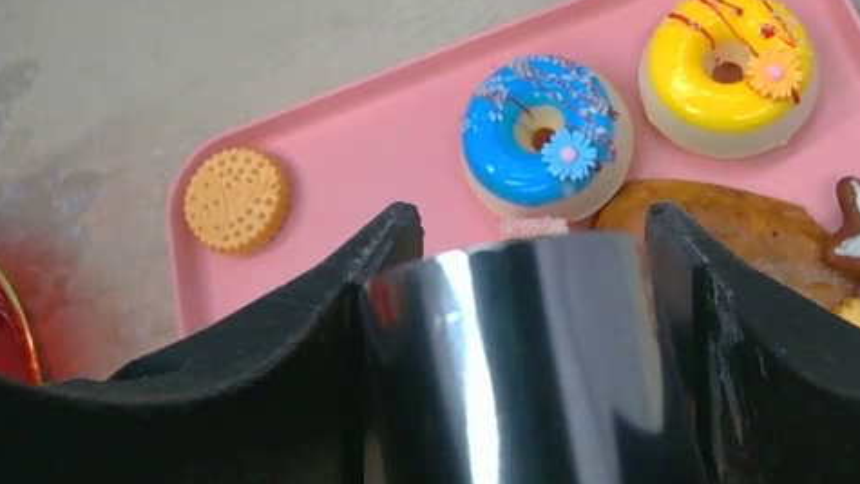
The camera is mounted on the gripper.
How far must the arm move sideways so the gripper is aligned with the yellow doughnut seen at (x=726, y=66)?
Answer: right 7.3 centimetres
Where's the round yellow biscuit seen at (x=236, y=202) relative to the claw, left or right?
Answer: left
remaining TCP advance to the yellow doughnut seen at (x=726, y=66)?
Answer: 13.0 centimetres
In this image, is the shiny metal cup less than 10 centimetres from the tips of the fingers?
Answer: yes
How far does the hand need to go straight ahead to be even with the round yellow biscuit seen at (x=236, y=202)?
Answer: 11.0 centimetres
